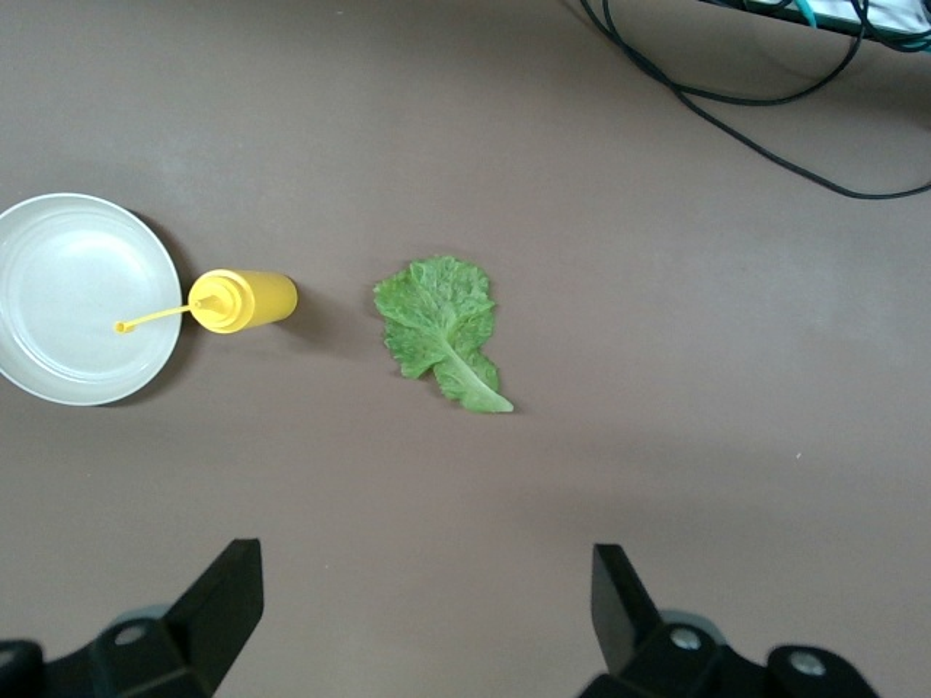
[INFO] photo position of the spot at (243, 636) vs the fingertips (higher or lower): Lower.
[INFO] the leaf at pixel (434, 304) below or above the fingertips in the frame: Above.
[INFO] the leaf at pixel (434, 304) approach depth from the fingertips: 390 millimeters.
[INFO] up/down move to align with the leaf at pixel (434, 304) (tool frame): 60 millimeters up.
